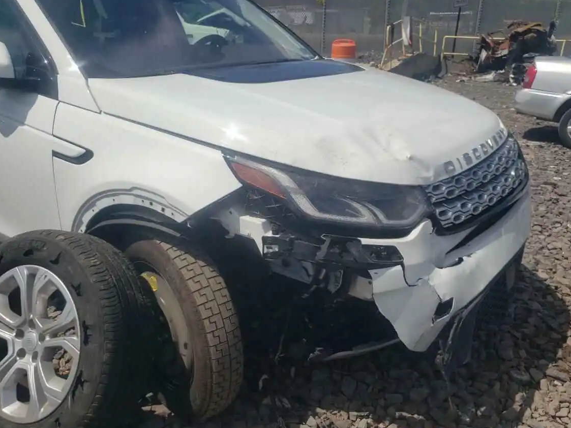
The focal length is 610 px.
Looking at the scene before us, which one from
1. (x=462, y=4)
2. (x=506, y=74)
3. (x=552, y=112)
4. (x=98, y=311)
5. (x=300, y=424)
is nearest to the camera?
(x=98, y=311)

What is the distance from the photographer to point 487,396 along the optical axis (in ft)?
9.34

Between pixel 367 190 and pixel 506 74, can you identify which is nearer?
pixel 367 190

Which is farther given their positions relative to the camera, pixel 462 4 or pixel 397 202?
pixel 462 4

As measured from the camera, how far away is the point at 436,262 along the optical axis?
7.50 feet

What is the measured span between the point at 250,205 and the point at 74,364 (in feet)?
2.89

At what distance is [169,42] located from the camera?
3.09 m

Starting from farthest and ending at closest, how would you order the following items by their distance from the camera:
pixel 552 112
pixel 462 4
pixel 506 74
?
pixel 462 4, pixel 506 74, pixel 552 112

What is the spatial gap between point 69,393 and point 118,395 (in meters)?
0.18

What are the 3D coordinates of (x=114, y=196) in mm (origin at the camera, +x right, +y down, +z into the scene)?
(-691, -71, 2475)

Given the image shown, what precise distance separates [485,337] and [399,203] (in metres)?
1.36

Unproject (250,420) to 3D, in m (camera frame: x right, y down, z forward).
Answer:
(-0.15, 0.89, 2.65)

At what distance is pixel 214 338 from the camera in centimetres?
235

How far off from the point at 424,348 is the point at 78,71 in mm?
1845

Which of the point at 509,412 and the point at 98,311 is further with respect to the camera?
the point at 509,412

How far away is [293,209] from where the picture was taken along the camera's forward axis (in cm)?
220

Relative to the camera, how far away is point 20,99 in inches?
110

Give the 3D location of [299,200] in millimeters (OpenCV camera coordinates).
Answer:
(49, -50, 2210)

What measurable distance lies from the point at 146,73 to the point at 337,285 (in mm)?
1322

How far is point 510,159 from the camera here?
2971 millimetres

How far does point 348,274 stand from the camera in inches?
89.9

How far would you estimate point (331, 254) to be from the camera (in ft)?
7.26

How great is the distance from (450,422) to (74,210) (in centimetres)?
188
